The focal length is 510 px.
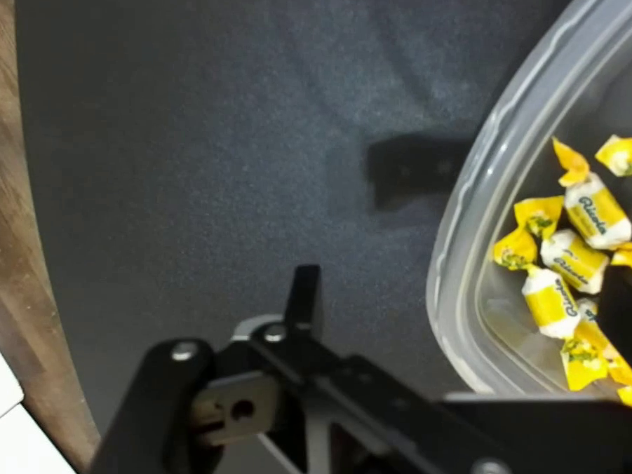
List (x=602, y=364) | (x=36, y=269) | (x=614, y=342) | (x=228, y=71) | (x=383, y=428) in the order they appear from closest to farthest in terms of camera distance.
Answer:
(x=383, y=428) < (x=614, y=342) < (x=602, y=364) < (x=228, y=71) < (x=36, y=269)

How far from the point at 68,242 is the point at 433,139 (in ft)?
0.62

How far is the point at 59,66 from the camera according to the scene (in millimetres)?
238

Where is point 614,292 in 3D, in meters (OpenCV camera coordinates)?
(0.088, 0.016, 0.144)

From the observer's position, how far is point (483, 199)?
18.5cm

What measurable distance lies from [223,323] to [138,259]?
0.170ft

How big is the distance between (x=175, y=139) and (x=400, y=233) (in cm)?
10.7

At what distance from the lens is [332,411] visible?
3.51 inches

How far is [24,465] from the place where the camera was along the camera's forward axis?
57.81 inches

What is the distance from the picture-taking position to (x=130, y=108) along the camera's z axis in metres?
0.23

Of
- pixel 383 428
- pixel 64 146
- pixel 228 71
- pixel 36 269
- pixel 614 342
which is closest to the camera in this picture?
pixel 383 428

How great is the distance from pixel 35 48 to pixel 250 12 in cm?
10.3

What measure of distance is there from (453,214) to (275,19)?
0.337ft

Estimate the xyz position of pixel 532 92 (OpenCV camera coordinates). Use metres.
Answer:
(0.076, -0.051, 0.174)

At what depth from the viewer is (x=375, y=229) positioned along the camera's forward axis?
218mm

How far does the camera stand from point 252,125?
0.22 meters

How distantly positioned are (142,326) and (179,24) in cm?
15.0

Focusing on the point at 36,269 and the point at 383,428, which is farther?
the point at 36,269

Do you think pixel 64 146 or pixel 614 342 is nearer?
pixel 614 342

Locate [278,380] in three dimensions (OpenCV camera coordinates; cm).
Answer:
(-0.7, 2.9, 10.6)

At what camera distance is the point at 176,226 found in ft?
0.81

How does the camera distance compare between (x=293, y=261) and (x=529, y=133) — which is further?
(x=293, y=261)

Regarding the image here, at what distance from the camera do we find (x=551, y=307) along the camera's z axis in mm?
179
